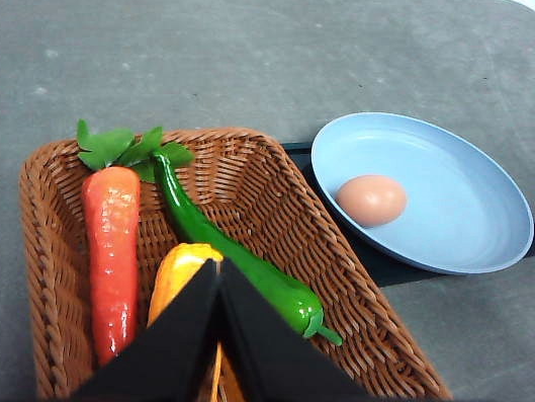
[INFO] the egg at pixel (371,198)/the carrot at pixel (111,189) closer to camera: carrot
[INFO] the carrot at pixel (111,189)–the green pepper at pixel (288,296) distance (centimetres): 13.2
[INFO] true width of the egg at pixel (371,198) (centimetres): 4.9
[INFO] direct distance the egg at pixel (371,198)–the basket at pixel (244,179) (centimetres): 11.2
